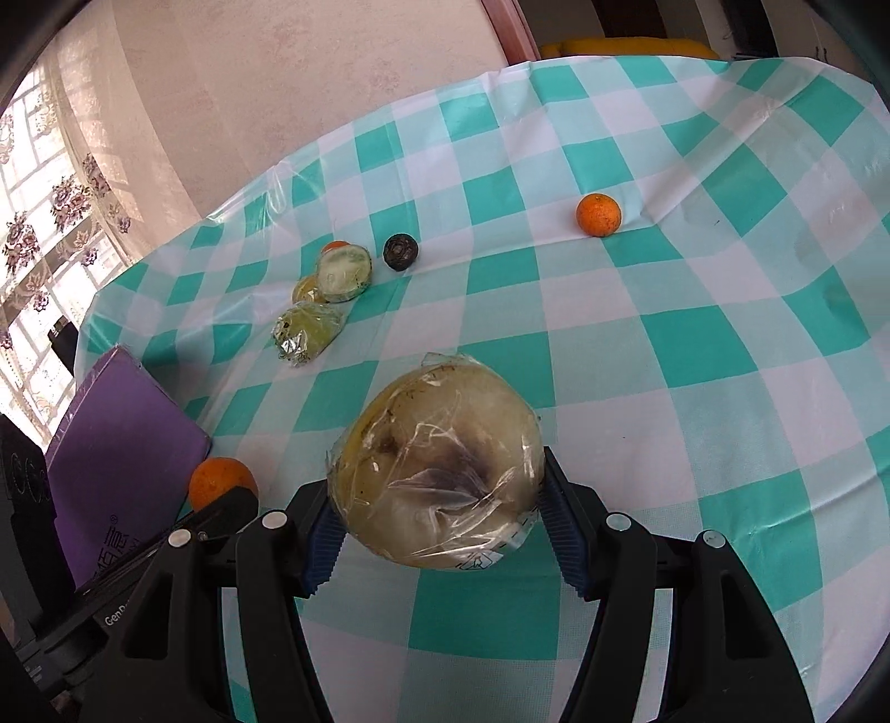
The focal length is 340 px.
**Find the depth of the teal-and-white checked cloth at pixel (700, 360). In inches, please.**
5.6

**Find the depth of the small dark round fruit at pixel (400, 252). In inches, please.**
12.5

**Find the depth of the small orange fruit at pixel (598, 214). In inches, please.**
9.2

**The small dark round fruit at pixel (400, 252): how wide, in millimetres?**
36

